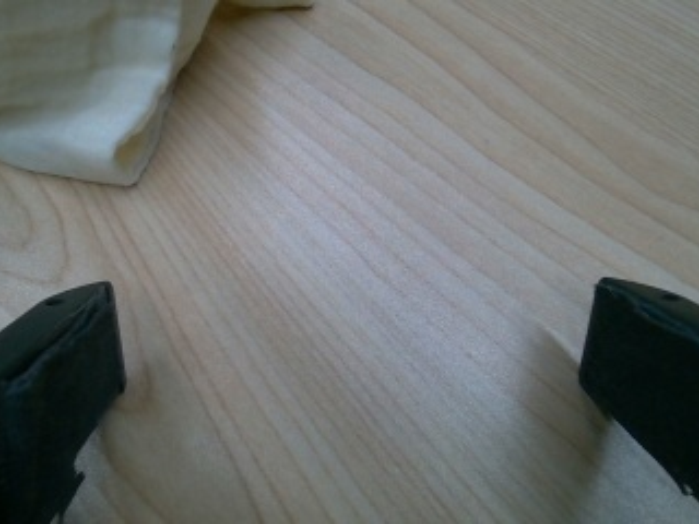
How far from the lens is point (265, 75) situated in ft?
0.44

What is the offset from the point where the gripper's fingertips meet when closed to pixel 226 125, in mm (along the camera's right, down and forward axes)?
(-31, -43, 11)

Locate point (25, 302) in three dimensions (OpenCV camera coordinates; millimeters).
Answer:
(-70, 9, 96)

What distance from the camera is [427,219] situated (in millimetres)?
115

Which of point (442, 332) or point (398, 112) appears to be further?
point (398, 112)

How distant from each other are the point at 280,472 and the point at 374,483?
0.68 inches

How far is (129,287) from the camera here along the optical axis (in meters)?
0.10

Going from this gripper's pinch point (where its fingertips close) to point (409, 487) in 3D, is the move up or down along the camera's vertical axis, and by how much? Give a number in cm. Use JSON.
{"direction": "down", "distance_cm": 3.5}

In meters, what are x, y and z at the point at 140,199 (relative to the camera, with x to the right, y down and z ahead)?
(-0.051, -0.015, 0.111)

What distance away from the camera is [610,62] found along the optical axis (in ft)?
0.48

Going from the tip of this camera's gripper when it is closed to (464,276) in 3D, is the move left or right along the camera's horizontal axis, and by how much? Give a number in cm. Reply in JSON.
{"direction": "right", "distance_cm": 2.7}

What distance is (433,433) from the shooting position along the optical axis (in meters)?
0.09

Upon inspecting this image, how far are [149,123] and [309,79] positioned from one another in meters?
0.05

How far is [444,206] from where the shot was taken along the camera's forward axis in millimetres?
117

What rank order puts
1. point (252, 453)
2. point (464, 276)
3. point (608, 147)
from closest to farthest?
point (252, 453), point (464, 276), point (608, 147)

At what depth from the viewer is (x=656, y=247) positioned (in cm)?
11.6

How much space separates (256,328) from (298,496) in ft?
0.11

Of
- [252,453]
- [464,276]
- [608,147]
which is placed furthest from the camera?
[608,147]

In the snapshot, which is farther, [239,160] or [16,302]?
[239,160]

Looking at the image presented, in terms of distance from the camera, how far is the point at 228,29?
14.1cm

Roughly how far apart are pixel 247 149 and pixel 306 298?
0.144 ft

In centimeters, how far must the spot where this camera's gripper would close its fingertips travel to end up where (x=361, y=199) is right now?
2.2

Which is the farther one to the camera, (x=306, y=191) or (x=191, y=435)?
(x=306, y=191)

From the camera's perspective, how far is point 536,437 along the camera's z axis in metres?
0.09

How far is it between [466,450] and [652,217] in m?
0.07

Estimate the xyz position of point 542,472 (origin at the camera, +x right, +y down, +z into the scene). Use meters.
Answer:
(0.035, 0.039, 0.091)
